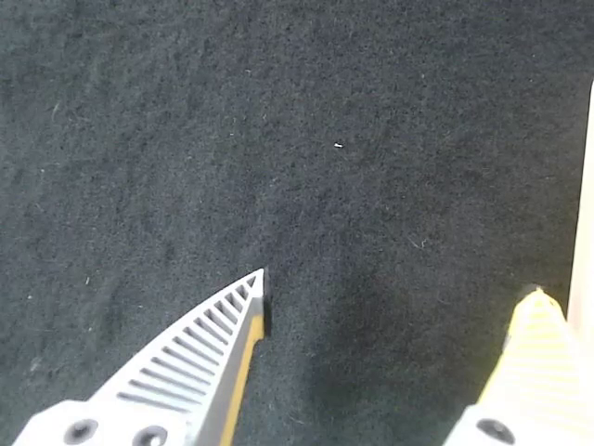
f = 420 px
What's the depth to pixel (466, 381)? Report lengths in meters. ~0.138 m
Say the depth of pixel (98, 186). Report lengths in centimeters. ~17.5 cm
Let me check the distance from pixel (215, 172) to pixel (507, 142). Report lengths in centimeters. ~11.2 cm
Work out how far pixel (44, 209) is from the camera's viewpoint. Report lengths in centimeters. ~17.5 cm
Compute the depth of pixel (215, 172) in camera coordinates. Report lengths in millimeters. ~170 mm
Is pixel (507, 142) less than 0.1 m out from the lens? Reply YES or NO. NO
